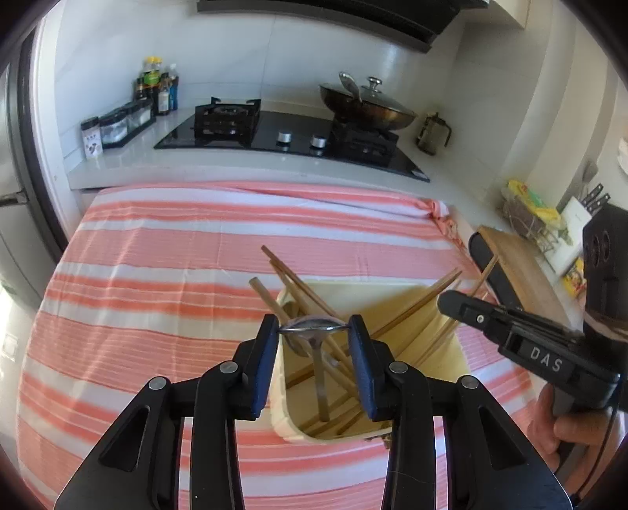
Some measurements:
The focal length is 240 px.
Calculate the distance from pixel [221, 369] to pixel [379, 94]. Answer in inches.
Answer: 31.1
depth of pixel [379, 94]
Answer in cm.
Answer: 59.5
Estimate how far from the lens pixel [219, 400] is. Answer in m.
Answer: 0.061
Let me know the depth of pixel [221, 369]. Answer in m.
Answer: 0.075
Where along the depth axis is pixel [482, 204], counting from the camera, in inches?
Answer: 25.6
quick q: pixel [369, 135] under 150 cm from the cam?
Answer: Yep.
